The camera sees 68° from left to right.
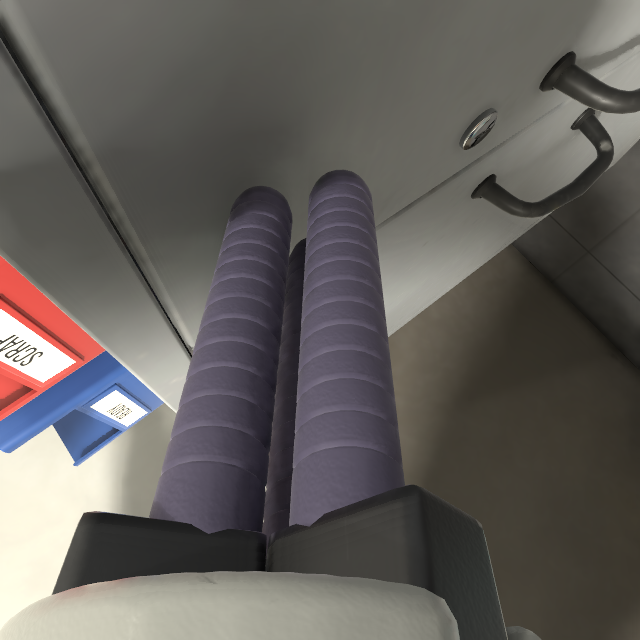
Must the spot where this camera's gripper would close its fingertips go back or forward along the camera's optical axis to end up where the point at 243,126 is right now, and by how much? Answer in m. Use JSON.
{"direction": "back", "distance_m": 0.018}

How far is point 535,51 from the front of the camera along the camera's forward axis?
20.2cm

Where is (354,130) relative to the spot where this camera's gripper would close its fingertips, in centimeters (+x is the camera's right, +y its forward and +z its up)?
(1.5, 1.9, 3.2)

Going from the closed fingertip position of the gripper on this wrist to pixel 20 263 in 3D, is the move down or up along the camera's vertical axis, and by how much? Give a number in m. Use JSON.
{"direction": "down", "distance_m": 0.018}

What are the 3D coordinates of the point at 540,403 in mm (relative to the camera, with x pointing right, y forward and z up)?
(462, 987, -175)

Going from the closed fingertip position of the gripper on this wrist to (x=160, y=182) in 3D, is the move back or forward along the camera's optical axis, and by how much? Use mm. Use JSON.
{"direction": "back", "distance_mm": 21}

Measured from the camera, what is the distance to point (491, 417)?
96.8cm

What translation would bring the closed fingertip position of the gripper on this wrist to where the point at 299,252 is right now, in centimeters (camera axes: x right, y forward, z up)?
(-0.2, -0.4, -1.2)

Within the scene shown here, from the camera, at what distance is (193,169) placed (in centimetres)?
12.0

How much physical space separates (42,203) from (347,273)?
66mm

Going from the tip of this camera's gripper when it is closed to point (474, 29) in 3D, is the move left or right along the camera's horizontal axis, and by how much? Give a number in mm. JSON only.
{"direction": "right", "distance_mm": 55}

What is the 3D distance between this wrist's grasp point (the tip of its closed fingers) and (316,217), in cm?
2.8

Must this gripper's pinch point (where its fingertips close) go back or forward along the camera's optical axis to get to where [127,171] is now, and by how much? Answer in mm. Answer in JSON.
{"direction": "back", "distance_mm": 31}

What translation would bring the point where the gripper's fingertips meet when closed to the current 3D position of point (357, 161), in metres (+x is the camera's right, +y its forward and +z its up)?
(0.018, 0.038, 0.028)

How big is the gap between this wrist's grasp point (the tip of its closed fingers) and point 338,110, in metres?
0.03

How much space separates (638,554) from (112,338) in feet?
3.57

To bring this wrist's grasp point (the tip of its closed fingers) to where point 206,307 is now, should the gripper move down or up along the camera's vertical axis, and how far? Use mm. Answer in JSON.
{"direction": "down", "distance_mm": 29}

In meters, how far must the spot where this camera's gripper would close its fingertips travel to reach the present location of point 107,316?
0.07

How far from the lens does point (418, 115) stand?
17.8cm

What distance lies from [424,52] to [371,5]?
3.8 centimetres
